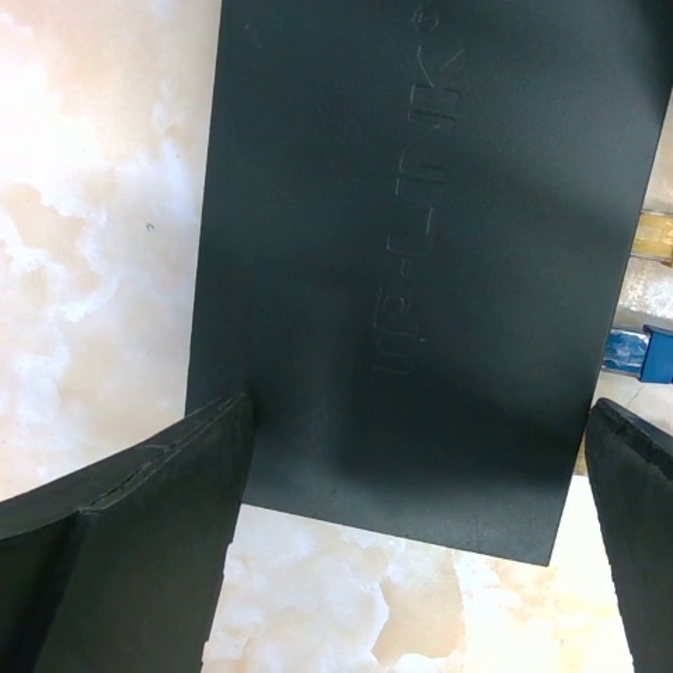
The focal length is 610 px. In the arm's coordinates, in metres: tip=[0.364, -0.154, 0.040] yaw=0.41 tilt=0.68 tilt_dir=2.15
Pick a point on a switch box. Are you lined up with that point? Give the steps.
Switch box: pixel (411, 211)
Going straight down, the gripper lands at: (413, 415)
Offset right in the image ≈ 0.000 m
Offset up in the image ≈ 0.049 m
Image right, in the arm's axes = (cos(yaw), sin(yaw)) = (cos(0.41), sin(0.41)) = (0.917, 0.399)
Image up, in the arm's axes = (-sin(yaw), cos(yaw)) = (-0.399, 0.917)
Move = offset right × image right + offset up × image up = 0.000 × (0.917, 0.399) + 0.049 × (-0.399, 0.917) = (-0.020, 0.045) m
Goal = tip + move = (0.364, -0.154) + (-0.020, 0.045) = (0.344, -0.109) m
Distance to move = √((-0.020)² + 0.045²) = 0.049 m
Lined up (within 0.02 m)? 0.049 ≥ 0.02, so no
